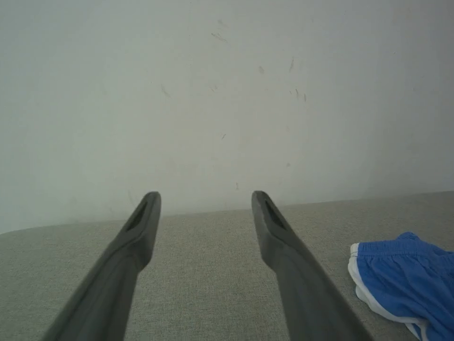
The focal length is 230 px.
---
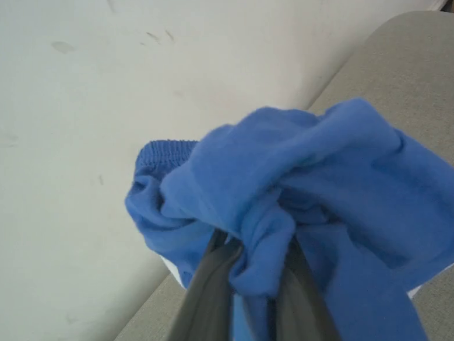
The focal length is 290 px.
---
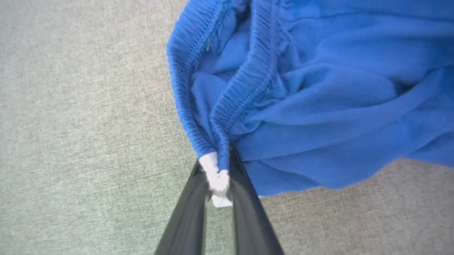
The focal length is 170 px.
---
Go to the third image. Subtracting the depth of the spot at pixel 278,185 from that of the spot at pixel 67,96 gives 0.032 meters.
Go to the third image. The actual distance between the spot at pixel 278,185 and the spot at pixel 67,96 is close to 0.168 meters.
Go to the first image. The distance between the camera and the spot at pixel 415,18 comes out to 0.473 meters.
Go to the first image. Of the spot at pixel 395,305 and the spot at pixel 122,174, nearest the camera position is the spot at pixel 395,305.
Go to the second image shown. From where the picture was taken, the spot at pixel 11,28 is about 0.228 meters away.
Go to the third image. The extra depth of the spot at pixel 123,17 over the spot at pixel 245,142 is 0.039 meters.
